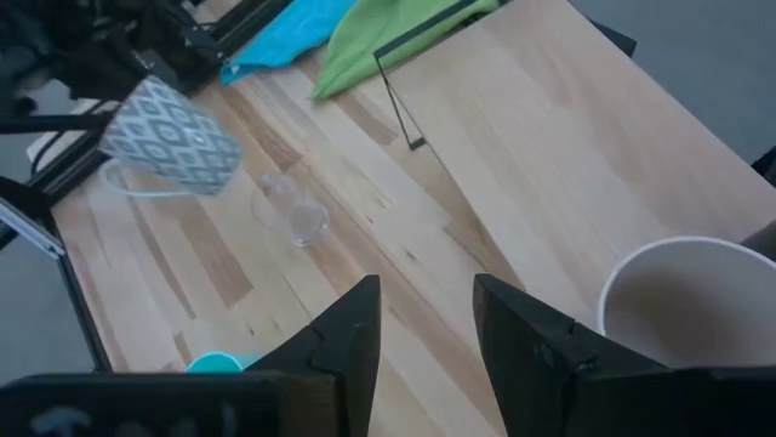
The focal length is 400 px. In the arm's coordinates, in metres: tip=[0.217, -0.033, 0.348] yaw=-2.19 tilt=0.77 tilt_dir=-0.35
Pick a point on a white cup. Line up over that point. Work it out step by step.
White cup: pixel (688, 296)
Where the gripper would land: (479, 354)
Gap right in the image ≈ 0.122 m
Gap up in the image ≈ 0.017 m
Image right, in the arm's axes = (cos(yaw), sin(yaw)) = (cos(-2.19), sin(-2.19)) = (-0.580, -0.814)
Image up, in the arm's axes = (-sin(yaw), cos(yaw)) = (0.814, -0.580)
Move = gap right × image right + gap up × image up = 0.122 × (-0.580, -0.814) + 0.017 × (0.814, -0.580) = (-0.057, -0.109) m
Target = tip + move = (0.217, -0.033) + (-0.057, -0.109) = (0.160, -0.142) m
Distance to move = √((-0.057)² + (-0.109)²) = 0.123 m
Lined up already (within 0.02 m)? 0.123 ≥ 0.02, so no
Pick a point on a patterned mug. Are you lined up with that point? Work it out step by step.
Patterned mug: pixel (165, 138)
Where the gripper would land: (479, 354)
Gap right in the image ≈ -0.246 m
Gap up in the image ≈ 0.169 m
Image right, in the arm's axes = (cos(yaw), sin(yaw)) = (cos(-2.19), sin(-2.19)) = (-0.580, -0.814)
Image up, in the arm's axes = (-sin(yaw), cos(yaw)) = (0.814, -0.580)
Move = gap right × image right + gap up × image up = -0.246 × (-0.580, -0.814) + 0.169 × (0.814, -0.580) = (0.280, 0.102) m
Target = tip + move = (0.217, -0.033) + (0.280, 0.102) = (0.497, 0.069) m
Distance to move = √(0.280² + 0.102²) = 0.298 m
Lined up (within 0.02 m)? 0.298 ≥ 0.02, so no
